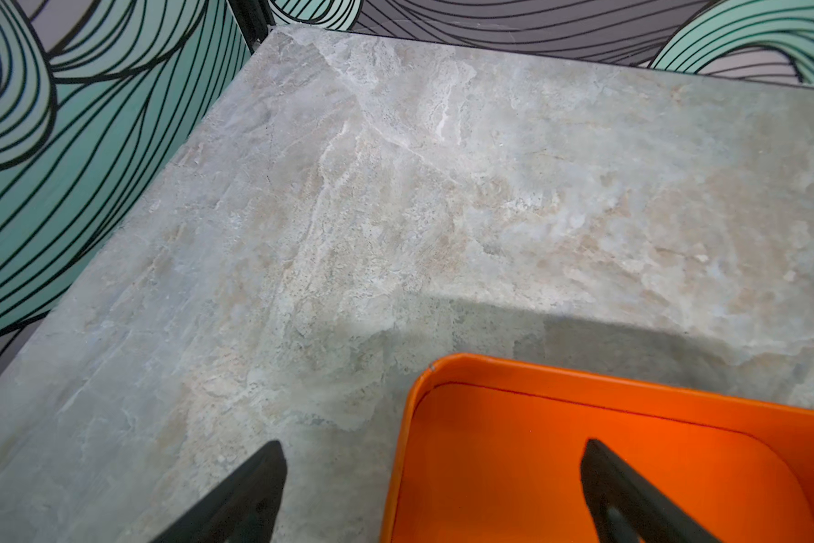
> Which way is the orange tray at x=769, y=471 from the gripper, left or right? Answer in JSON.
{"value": "right"}
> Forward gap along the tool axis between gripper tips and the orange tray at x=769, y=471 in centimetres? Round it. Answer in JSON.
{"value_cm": 3}
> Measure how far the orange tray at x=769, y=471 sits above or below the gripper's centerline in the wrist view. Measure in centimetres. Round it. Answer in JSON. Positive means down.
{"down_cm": 5}
